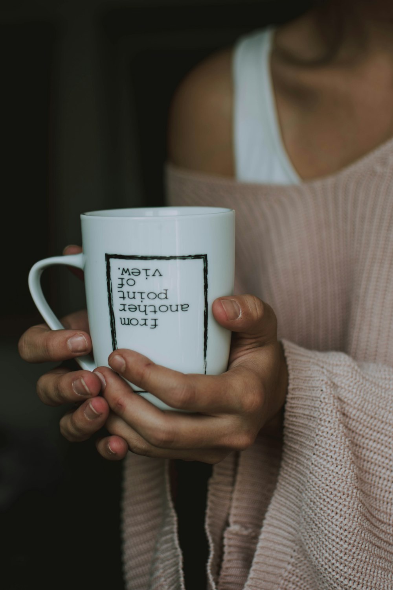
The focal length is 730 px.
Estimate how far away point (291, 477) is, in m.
0.492
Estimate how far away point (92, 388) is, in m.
0.410
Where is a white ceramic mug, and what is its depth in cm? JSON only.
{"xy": [153, 285], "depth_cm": 39.5}
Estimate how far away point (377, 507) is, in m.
0.461
